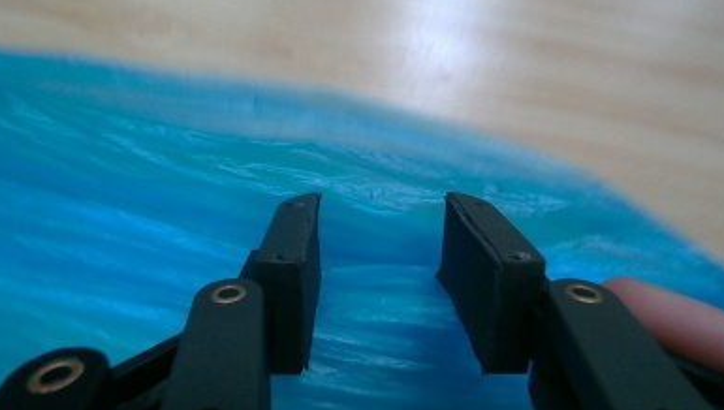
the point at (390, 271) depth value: 131 millimetres
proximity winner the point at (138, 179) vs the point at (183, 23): The point at (138, 179)
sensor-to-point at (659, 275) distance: 136 millimetres
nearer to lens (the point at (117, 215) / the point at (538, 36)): The point at (117, 215)
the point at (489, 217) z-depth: 94 millimetres
